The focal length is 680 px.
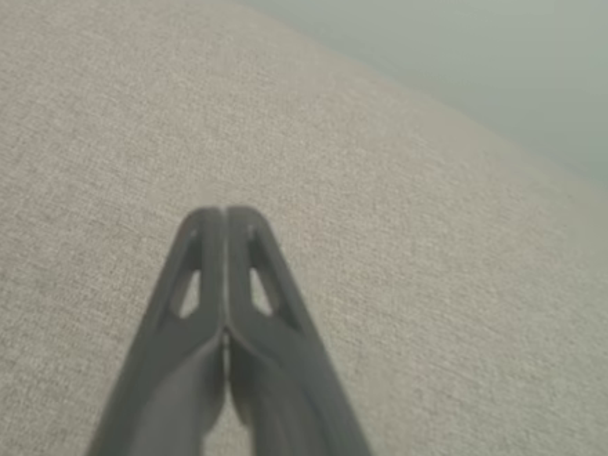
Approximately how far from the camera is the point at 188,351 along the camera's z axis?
0.081 meters

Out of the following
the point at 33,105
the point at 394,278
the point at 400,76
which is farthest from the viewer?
the point at 400,76

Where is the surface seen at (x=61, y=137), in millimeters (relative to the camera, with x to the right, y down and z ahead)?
(-98, -36, 265)

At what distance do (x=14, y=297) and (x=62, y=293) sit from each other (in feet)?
0.050

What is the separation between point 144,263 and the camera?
0.801ft

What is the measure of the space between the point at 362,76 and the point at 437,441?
27.2cm

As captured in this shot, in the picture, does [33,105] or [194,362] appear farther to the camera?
[33,105]

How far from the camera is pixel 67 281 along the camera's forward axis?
0.733 feet

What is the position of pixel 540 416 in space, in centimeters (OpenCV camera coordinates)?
(9.3, 7.4, 29.5)

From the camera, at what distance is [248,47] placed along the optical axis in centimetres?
40.8

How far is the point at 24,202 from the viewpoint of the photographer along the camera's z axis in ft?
0.768

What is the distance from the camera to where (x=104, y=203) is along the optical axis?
252 mm

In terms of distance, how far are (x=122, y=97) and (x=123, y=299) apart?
112 mm

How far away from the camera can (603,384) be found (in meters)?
0.331

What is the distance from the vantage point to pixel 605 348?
0.351 meters

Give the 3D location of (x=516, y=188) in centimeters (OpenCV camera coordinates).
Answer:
(13.0, -2.5, 44.1)

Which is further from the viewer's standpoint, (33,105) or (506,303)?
(506,303)

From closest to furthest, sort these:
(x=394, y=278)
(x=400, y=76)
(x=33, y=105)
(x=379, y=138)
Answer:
1. (x=33, y=105)
2. (x=394, y=278)
3. (x=379, y=138)
4. (x=400, y=76)

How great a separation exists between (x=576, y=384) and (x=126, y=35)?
271 mm

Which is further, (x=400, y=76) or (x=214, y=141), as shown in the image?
(x=400, y=76)

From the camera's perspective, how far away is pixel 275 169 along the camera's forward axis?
0.320 m

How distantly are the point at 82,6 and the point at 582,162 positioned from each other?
681 mm

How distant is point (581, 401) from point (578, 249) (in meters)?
0.126
